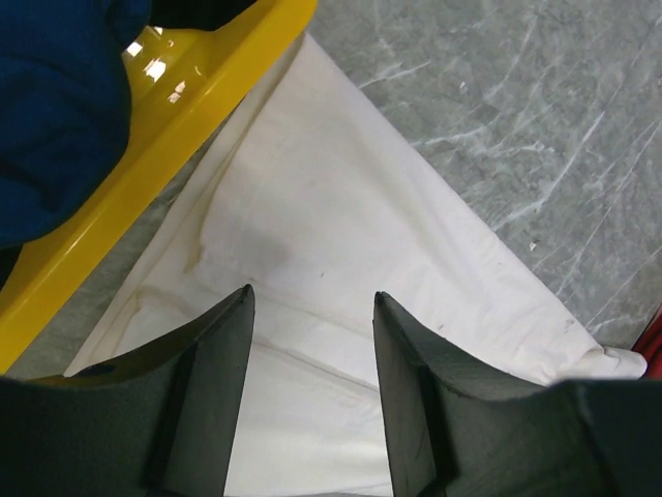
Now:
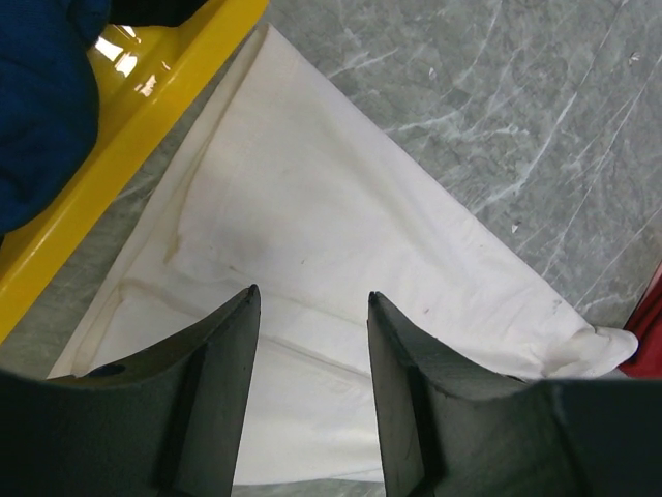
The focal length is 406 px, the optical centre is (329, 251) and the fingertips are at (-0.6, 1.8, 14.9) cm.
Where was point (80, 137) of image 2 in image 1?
[109, 143]
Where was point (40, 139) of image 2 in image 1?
[70, 145]
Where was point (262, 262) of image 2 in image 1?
[281, 274]
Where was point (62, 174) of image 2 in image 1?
[90, 182]
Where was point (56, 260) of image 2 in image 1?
[83, 269]
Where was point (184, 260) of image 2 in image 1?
[204, 270]
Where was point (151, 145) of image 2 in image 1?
[185, 157]
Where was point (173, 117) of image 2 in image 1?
[209, 128]
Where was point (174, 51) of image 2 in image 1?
[208, 56]
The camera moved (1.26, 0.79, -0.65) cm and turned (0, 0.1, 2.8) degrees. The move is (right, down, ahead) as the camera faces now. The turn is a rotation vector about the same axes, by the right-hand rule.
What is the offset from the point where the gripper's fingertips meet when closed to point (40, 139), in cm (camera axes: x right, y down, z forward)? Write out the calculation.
In image 1: (70, 145)
Lens distortion: small
Corrected for the turn = (70, 145) rotated by (0, -0.1, -2.8) degrees = (64, 158)
Parallax in x = 64 - 40 = 24 px
Pixels from centre = 64 - 329 = -265 px
Depth = (focal length × move right - pixels from centre × move ahead) / parallax = (406 × 1.26 - (-265) × (-0.65)) / 24 = (511.56 - 172.25) / 24 = 339.31 / 24 = 14.1 cm
Right of the camera = (x - centre x) × depth / focal length = (40 - 329) × 14.1 / 406 = -10.0 cm
Down from the camera = (y - centre y) × depth / focal length = (139 - 251) × 14.1 / 406 = -3.9 cm
Offset = (right, down, depth) - fingertips = (-10.0, -3.9, 14.1) - (-0.6, 1.8, 14.9) = (-9.4, -5.7, -0.8) cm
Would the fingertips close on that exact spot? no
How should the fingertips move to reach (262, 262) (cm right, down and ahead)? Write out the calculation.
In image 1: (281, 274)
Lens distortion: small
Corrected for the turn = (281, 274) rotated by (0, -0.1, -2.8) degrees = (281, 276)
Parallax in x = 281 - 262 = 19 px
Pixels from centre = 281 - 329 = -48 px
Depth = (focal length × move right - pixels from centre × move ahead) / parallax = (406 × 1.26 - (-48) × (-0.65)) / 19 = (511.56 - 31.2) / 19 = 480.36 / 19 = 25.3 cm
Right of the camera = (x - centre x) × depth / focal length = (262 - 329) × 25.3 / 406 = -4.2 cm
Down from the camera = (y - centre y) × depth / focal length = (262 - 251) × 25.3 / 406 = 0.7 cm
Offset = (right, down, depth) - fingertips = (-4.2, 0.7, 25.3) - (-0.6, 1.8, 14.9) = (-3.6, -1.1, 10.4) cm
Would the fingertips close on that exact spot? no
